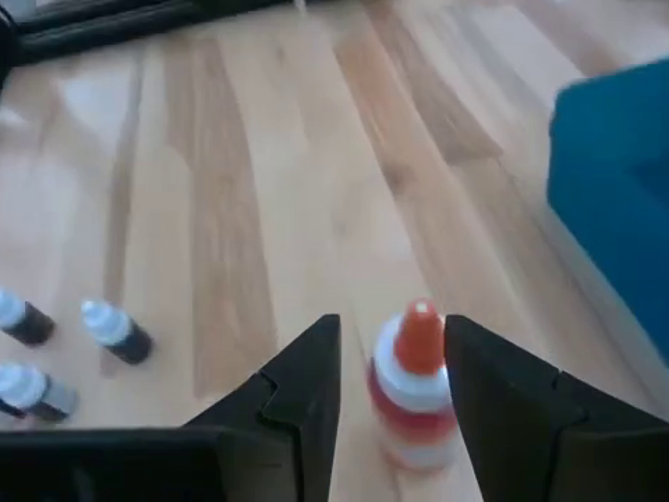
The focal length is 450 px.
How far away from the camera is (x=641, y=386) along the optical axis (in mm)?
202

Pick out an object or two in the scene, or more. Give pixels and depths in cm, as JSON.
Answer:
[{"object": "orange bottle", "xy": [407, 384], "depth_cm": 12.3}]

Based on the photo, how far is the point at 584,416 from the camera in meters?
0.059

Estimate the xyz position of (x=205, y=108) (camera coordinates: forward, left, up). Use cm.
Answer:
(38.6, 10.9, 12.1)

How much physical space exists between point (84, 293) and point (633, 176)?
13.76 inches

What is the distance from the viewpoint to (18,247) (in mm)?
318

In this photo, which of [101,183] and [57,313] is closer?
[57,313]

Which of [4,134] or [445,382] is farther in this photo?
[4,134]

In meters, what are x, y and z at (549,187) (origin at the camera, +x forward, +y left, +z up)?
(0.262, -0.127, 0.037)

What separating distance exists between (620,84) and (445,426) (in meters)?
0.212

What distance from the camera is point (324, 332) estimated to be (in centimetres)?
9.4

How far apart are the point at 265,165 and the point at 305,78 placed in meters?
0.107

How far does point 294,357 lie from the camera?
81 mm

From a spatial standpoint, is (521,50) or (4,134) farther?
(4,134)

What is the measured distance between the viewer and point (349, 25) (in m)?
0.433

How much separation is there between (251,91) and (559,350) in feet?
1.025

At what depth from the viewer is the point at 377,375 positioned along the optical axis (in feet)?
0.441

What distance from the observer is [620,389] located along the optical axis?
20.3cm
